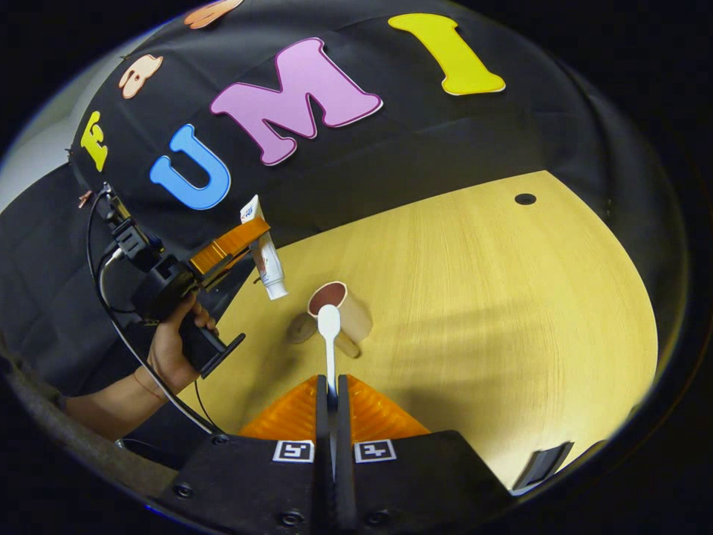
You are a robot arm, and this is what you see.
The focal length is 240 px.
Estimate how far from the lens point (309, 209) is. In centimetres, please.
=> 73.5 centimetres
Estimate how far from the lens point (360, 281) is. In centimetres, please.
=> 53.4 centimetres
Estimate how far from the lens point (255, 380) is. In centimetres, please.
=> 43.3 centimetres
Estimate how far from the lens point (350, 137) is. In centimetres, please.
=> 51.7 centimetres
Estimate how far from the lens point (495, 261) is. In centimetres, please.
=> 37.6 centimetres
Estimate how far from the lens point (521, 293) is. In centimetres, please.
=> 30.3 centimetres
